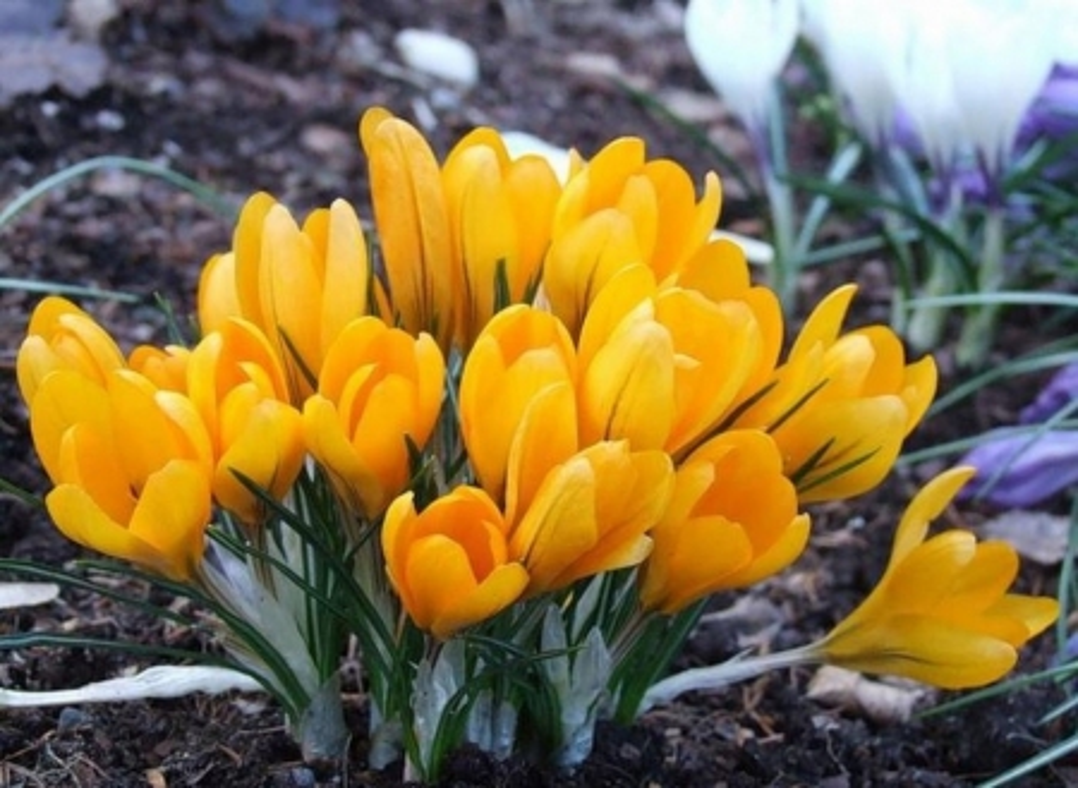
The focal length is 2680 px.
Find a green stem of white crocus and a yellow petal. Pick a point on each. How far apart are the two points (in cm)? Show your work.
Green stem of white crocus: at (779, 199), depth ≈ 61.7 cm
Yellow petal: at (928, 652), depth ≈ 39.8 cm
Offset in the image plane ≈ 8.3 cm
Depth offset = 61.7 − 39.8 = 21.9 cm
Straight-line distance = √(offset in the image plane² + depth offset²) = √(8.3² + 21.9²) = 23.4 cm
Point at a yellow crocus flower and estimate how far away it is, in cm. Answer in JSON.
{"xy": [410, 226], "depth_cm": 38.7}
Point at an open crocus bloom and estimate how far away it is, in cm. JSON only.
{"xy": [940, 604], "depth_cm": 40.0}
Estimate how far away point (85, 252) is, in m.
0.576
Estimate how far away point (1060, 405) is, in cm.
55.6
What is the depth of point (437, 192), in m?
0.386
